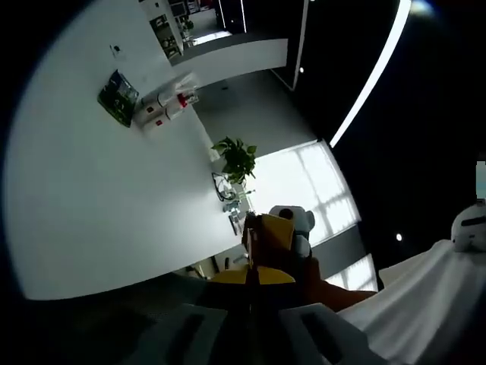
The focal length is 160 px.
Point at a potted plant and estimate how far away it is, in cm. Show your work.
Pixel: (238, 155)
Opposite edges: (230, 138), (245, 175)
Size in the image = √((245 - 230)² + (175 - 138)²) = 40 px
Actual size ≈ 31.5 cm
Distance from the camera = focal length · actual size / size in the image = 160 · 31.5 / 40 = 126.0 cm
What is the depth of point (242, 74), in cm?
315.1
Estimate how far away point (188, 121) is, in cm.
86.9
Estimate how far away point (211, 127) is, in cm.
285.9
